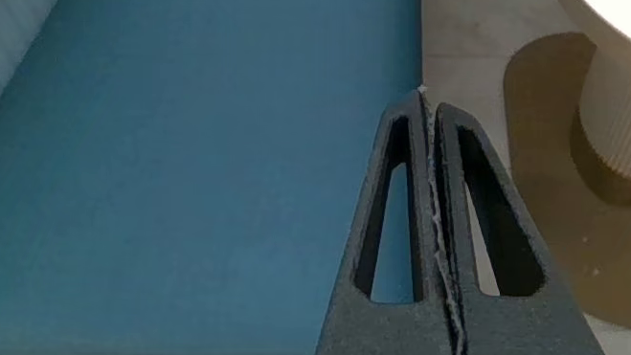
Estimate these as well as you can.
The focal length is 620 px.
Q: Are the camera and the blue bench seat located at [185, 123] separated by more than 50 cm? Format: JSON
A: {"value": true}
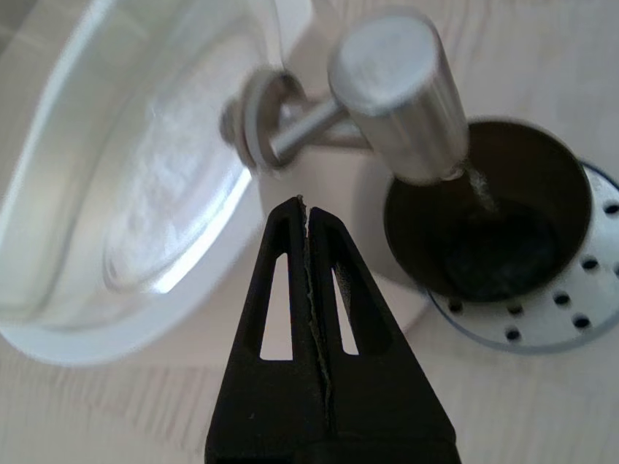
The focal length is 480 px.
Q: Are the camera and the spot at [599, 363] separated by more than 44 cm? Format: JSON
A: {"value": false}
